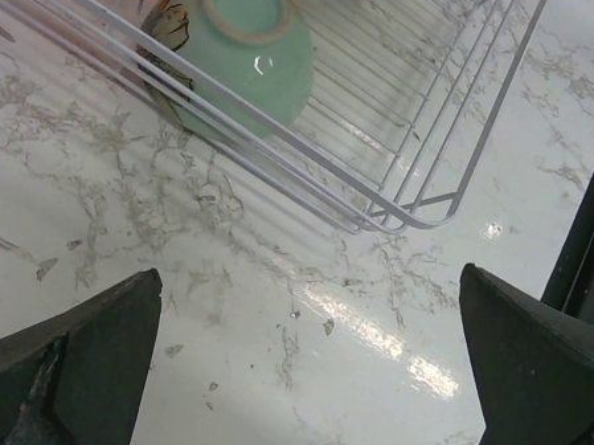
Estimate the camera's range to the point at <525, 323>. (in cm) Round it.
10cm

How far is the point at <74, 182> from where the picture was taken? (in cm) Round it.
34cm

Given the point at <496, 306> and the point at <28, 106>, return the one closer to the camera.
The point at <496, 306>

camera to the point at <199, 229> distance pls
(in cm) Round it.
35cm

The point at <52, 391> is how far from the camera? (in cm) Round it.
9cm

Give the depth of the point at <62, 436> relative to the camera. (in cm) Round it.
9cm

